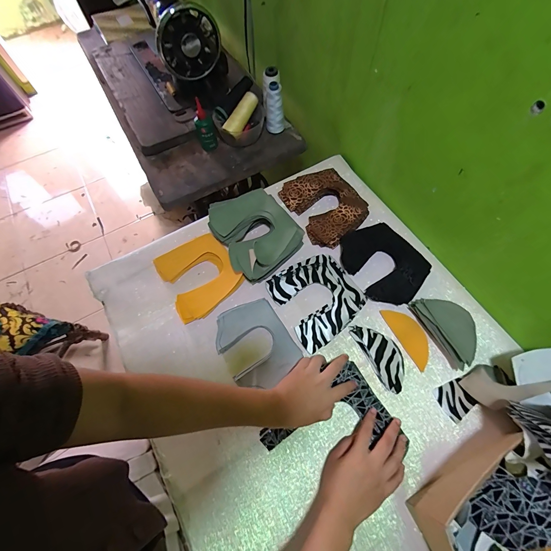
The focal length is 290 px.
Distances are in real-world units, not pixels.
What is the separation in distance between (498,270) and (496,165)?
0.542ft

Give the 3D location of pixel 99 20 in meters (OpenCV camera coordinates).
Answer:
(-0.578, -0.841, 0.953)

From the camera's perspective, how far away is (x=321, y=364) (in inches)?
17.75

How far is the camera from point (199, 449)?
1.468 ft

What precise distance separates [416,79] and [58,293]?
157.5 centimetres

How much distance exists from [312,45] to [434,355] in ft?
2.196

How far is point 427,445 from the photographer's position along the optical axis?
1.425ft

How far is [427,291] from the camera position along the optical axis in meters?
0.548

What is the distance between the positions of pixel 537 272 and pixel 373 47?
0.433m

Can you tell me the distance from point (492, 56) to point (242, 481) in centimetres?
64.5

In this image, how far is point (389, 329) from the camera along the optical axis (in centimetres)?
51.0

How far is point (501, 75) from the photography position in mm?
342

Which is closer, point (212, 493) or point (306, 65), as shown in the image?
point (212, 493)

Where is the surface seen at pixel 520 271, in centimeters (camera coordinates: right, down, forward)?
(36.5, -0.6, 43.0)

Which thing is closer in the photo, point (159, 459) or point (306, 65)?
point (159, 459)

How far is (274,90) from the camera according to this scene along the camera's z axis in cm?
64.8

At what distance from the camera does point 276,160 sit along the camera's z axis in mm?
716

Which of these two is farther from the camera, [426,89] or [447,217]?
[447,217]

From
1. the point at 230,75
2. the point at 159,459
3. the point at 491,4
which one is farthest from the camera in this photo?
the point at 230,75

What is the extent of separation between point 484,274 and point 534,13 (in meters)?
0.334

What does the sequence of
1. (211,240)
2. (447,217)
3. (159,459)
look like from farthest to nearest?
(211,240) > (447,217) > (159,459)

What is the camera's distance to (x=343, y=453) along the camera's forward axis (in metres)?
0.408

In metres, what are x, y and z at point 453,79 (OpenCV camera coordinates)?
(0.241, -0.266, 0.392)
